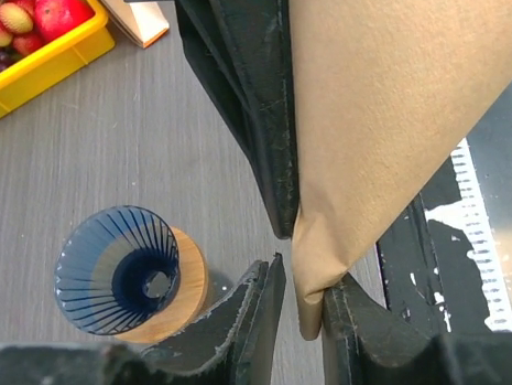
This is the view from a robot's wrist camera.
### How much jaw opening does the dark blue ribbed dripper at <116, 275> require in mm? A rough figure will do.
Best guess: 90 mm.

